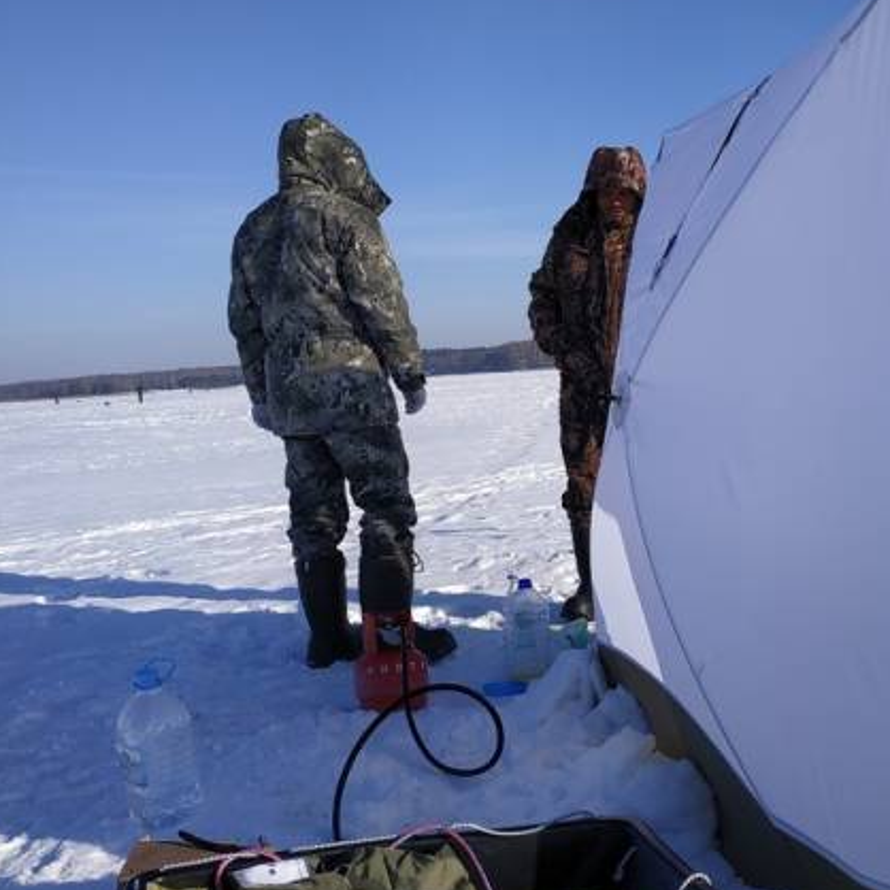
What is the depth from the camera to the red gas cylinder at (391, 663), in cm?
407.0
